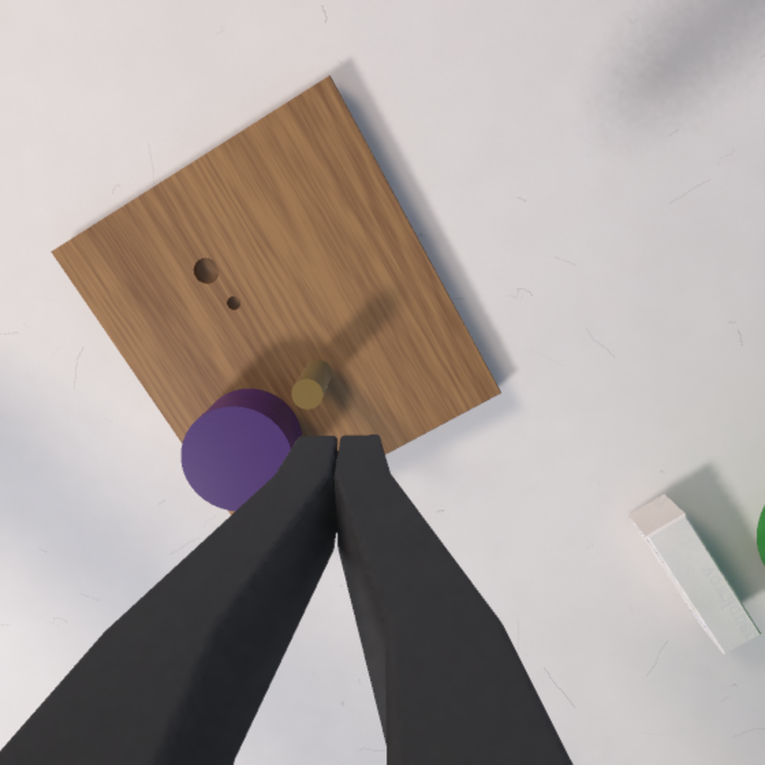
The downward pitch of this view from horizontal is 76°.
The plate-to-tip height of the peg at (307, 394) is 1.3in.
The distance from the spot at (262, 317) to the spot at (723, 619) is 9.0in.
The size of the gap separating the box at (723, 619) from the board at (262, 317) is 3.2in.
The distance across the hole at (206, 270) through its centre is 0.4in.
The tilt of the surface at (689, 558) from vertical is 90°.
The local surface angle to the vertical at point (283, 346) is 90°.
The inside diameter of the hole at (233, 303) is 0.2in.
